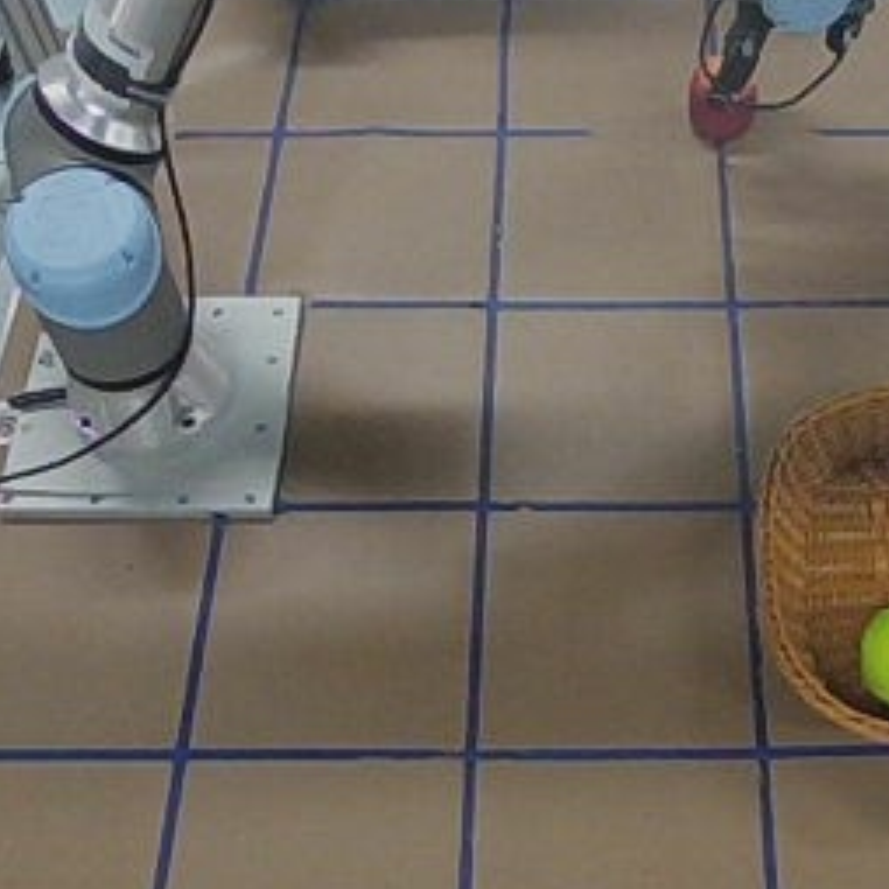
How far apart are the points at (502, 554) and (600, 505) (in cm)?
10.2
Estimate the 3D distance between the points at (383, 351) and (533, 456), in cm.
19.7
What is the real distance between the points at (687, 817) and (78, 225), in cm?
67.8
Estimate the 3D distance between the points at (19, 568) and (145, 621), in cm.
13.3
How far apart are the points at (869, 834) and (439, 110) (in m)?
0.92
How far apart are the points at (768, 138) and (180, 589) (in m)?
0.78
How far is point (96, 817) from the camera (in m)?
1.04
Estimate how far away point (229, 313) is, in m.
1.28
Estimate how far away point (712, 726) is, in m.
1.07
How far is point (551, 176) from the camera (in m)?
1.39
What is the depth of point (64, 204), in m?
1.04
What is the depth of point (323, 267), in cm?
131.9
